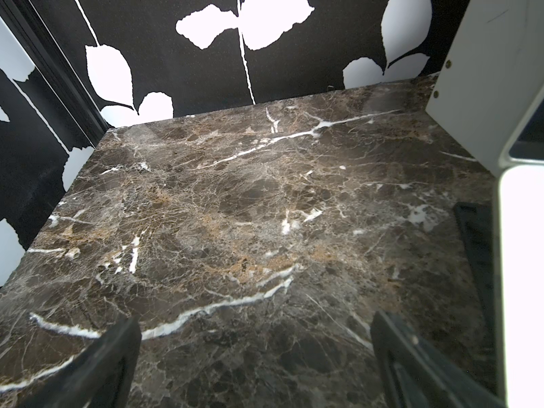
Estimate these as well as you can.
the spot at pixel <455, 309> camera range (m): 0.168
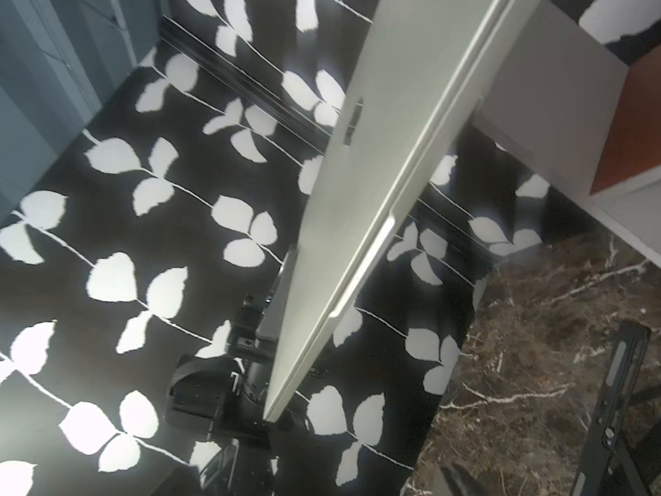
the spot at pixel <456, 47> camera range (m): 0.095
